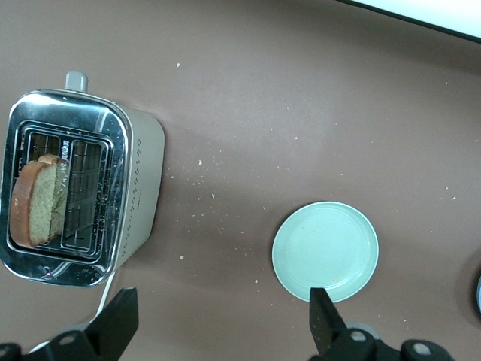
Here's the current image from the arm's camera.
Query: fingertips to the plate @ (326, 247) under 900 millimetres?
Result: Yes.
Query: fingertips to the top bread slice @ (39, 195) under 600 millimetres?
Result: Yes.
Query: fingertips to the toaster @ (109, 142) under 100 millimetres?
Result: No.
